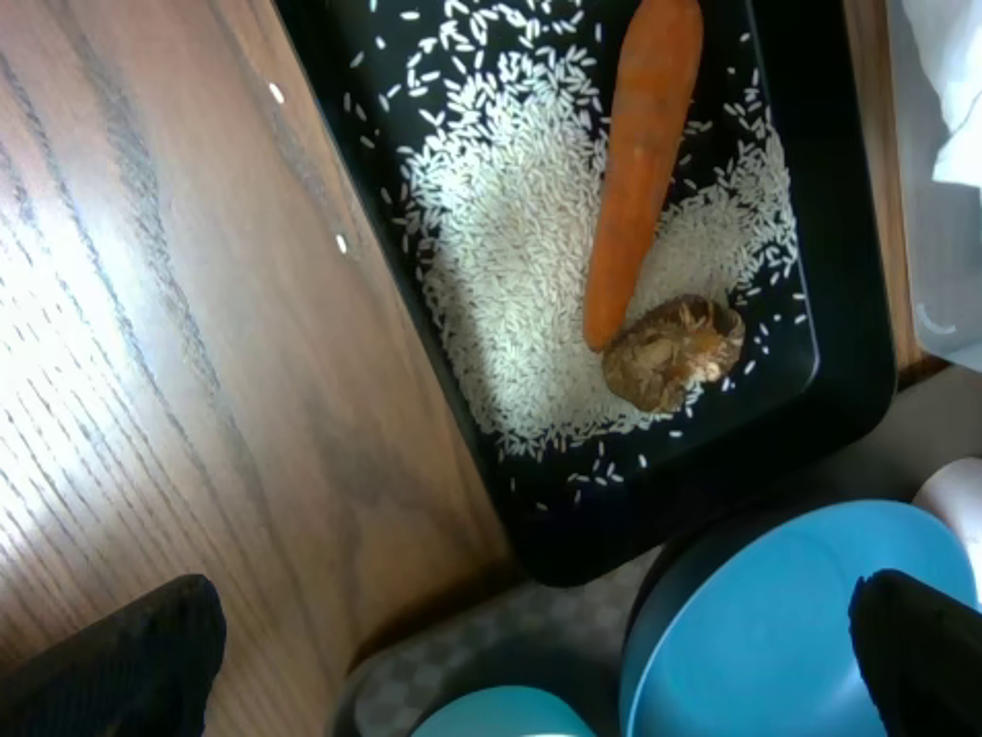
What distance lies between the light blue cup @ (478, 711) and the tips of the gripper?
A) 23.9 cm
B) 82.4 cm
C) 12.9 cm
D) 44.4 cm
A) 23.9 cm
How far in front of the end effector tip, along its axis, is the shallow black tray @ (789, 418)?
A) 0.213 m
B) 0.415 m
A) 0.213 m
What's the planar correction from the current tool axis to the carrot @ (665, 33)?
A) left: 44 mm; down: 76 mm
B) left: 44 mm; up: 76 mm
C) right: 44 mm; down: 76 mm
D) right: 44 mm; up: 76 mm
D) right: 44 mm; up: 76 mm
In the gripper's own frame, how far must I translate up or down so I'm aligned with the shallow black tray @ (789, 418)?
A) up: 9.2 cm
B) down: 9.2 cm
B) down: 9.2 cm
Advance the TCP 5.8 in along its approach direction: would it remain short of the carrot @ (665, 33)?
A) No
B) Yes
B) Yes
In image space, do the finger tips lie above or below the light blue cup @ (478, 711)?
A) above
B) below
A) above
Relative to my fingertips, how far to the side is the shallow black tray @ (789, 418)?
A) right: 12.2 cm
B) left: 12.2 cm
A) right: 12.2 cm
